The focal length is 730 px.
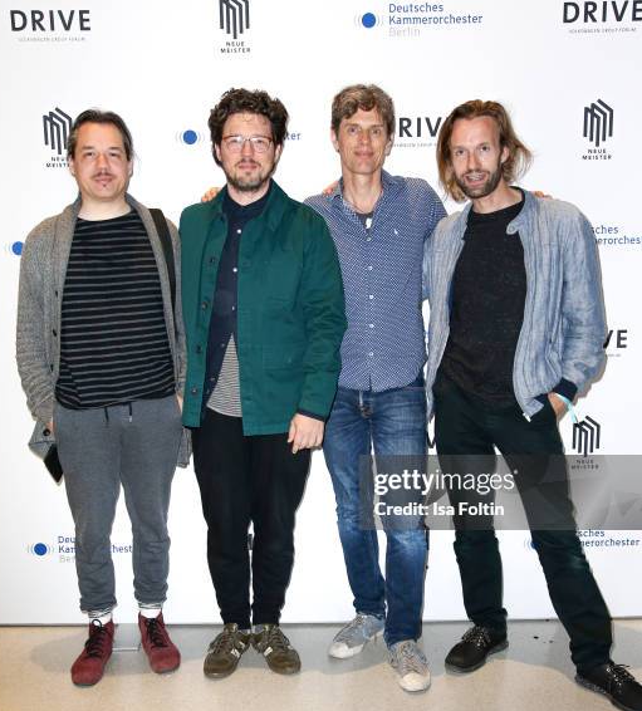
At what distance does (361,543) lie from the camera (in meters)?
2.60

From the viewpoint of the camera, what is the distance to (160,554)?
8.46 ft

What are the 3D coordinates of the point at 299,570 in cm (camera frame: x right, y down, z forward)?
(-9, 89, 300)

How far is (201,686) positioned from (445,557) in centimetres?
110

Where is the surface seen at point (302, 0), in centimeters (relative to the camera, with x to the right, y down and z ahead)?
(-7, -133, 276)

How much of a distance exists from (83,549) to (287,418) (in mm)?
859

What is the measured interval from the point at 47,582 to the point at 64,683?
581 mm

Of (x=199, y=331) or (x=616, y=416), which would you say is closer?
(x=199, y=331)

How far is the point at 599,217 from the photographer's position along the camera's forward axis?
9.32ft

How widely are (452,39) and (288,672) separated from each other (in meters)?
2.38

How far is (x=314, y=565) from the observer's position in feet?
9.85

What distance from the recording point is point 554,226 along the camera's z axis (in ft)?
7.59

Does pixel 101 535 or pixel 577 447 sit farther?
pixel 577 447

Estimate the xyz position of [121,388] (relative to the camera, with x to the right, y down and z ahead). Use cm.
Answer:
(-64, 11, 235)

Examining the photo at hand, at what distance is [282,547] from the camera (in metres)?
2.47

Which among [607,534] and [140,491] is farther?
[607,534]

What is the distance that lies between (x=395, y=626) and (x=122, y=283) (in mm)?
1483

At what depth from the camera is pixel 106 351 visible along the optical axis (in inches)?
92.0

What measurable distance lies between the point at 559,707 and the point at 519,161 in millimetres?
1943

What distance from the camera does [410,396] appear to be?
2.43m

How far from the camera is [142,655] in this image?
8.85 feet
